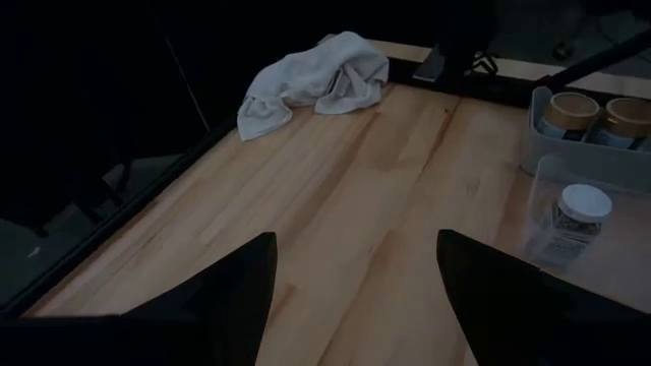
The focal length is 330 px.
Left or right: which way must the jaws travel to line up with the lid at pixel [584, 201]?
Right
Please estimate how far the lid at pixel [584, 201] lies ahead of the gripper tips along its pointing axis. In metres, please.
0.226 m
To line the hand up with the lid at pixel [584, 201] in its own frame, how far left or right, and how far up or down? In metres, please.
Right 0.263 m, then down 0.079 m
